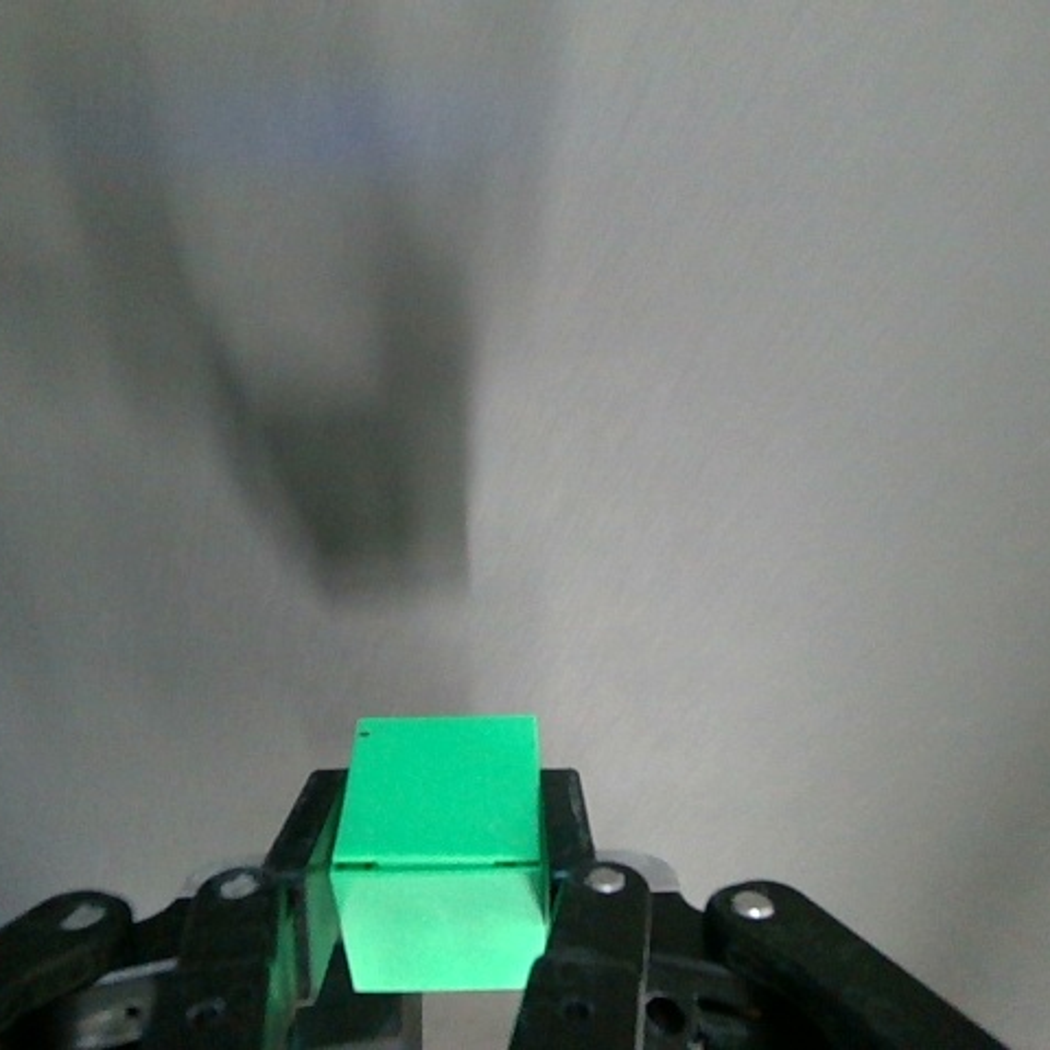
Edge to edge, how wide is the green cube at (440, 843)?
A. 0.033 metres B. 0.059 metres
A
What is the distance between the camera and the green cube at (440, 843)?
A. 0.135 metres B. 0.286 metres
A
